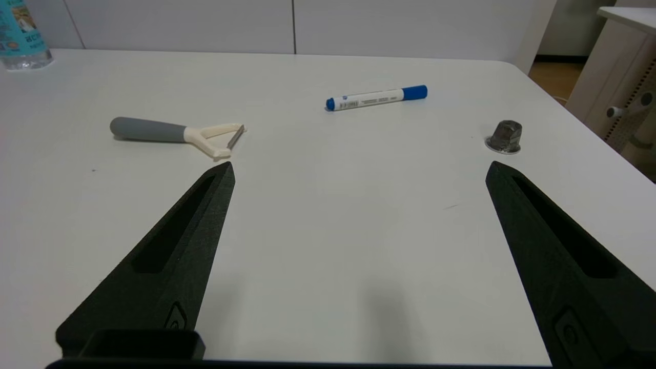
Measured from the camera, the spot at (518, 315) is 9 inches away.
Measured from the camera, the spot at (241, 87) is 20 inches away.
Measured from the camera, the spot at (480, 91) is 21 inches away.
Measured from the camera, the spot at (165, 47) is 25 inches away.
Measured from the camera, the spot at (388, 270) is 10 inches away.
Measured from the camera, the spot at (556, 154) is 15 inches away.
